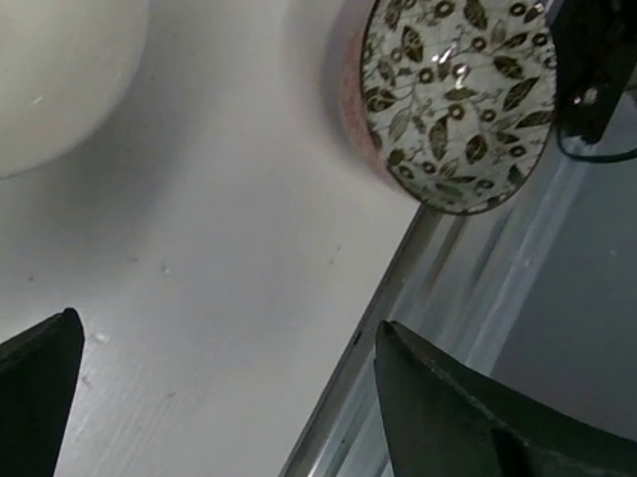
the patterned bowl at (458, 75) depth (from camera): 322 mm
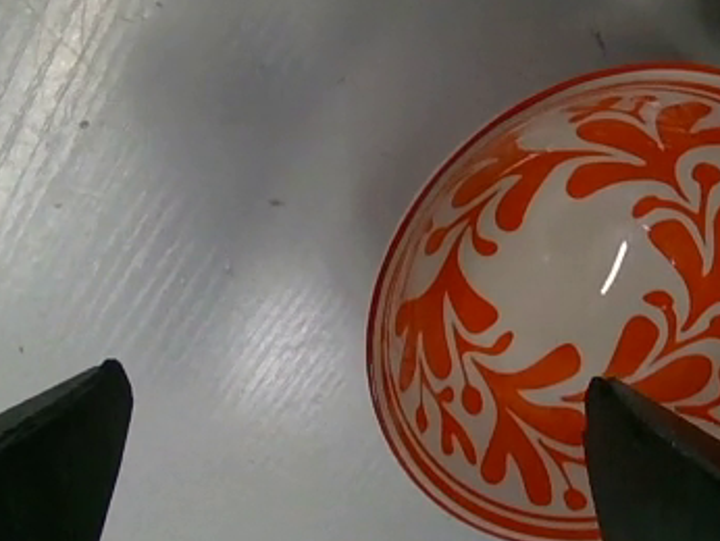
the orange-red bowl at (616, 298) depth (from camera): 222 mm
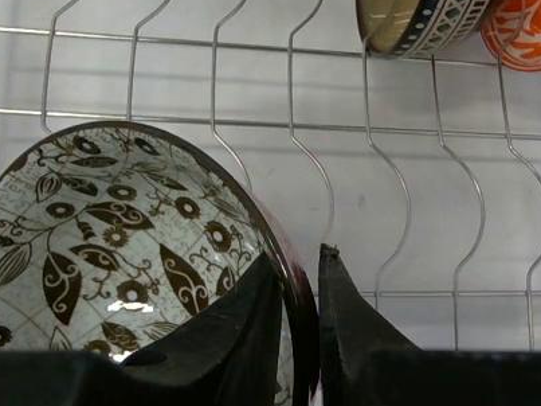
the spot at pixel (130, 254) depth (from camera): 184 mm
